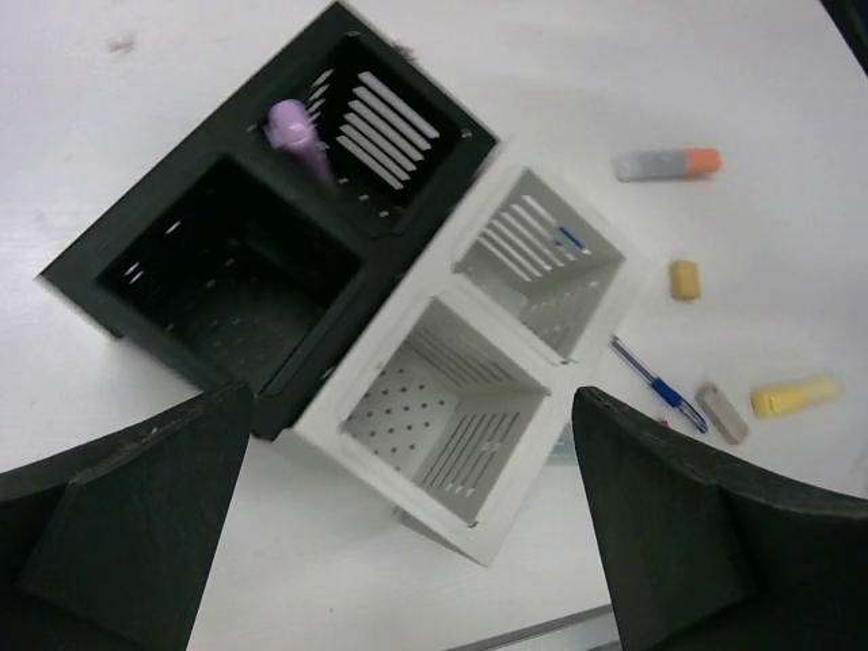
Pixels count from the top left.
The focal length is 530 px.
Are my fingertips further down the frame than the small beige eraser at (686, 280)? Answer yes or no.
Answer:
Yes.
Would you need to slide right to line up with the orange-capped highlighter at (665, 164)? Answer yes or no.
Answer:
yes
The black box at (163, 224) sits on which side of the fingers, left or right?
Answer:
left
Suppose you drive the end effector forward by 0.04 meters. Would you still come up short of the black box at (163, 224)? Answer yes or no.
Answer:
yes
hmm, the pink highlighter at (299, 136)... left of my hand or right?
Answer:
Confirmed: left.
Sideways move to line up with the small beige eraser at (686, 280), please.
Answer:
Maybe 0.231 meters right.
